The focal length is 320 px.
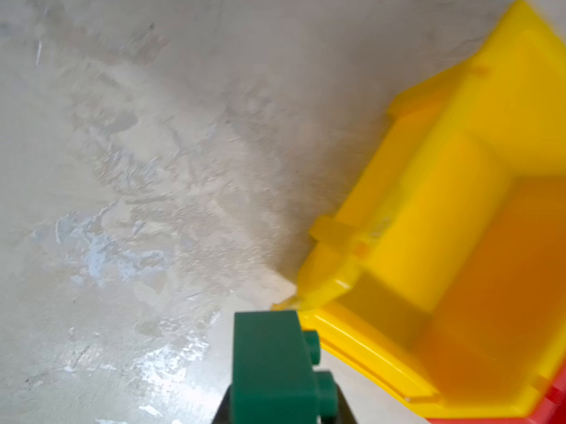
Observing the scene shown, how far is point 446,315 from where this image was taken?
0.214 metres

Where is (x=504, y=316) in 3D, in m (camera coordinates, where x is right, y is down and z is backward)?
(0.125, 0.055, -0.179)

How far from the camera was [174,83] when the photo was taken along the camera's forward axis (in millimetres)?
191

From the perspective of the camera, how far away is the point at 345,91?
207 mm

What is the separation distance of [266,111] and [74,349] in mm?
183

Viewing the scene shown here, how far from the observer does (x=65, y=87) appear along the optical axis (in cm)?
18.2

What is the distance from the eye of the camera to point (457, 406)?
17.3 centimetres

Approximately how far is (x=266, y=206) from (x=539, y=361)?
0.530ft

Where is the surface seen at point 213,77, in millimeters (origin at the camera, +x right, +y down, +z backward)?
(-43, -77, -194)

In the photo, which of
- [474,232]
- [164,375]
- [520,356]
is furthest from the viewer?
[474,232]

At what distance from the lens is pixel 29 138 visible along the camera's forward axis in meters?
0.181

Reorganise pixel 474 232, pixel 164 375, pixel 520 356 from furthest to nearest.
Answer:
1. pixel 474 232
2. pixel 164 375
3. pixel 520 356

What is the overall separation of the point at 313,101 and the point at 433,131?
3.51 inches

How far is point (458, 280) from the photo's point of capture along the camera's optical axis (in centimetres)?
22.2

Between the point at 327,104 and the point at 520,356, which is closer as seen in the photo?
the point at 520,356

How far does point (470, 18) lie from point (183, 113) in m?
0.201

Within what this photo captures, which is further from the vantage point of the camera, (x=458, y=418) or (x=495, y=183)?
(x=495, y=183)

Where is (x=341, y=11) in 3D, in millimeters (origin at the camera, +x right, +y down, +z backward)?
(37, -120, -203)

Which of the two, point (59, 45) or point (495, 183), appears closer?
point (59, 45)

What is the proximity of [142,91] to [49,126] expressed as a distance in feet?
0.182

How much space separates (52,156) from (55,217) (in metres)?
0.033

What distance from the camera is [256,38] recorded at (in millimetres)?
196

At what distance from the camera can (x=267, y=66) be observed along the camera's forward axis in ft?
0.651
